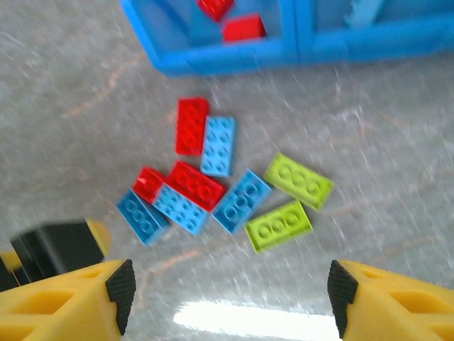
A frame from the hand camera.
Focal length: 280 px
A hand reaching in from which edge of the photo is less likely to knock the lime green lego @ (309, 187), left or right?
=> Left
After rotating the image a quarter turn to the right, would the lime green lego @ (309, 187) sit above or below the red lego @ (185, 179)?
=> Below
